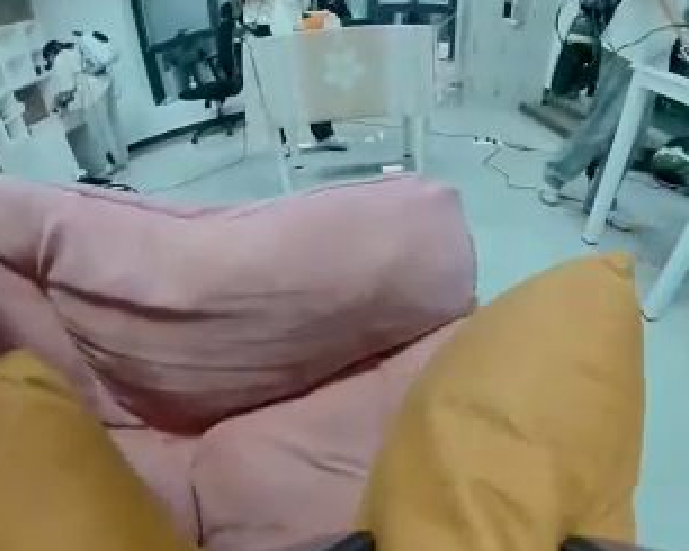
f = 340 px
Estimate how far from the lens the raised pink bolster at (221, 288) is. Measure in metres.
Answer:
0.307m.
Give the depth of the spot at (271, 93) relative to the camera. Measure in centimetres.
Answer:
Depth: 161.4cm.
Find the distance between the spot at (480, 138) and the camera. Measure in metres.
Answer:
Around 2.521m.
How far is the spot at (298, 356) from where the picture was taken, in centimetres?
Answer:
Around 32.4cm.
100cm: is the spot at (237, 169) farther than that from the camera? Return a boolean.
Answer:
true
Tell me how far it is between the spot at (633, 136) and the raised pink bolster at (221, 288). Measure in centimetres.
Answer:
Roughly 140.7cm in a straight line.
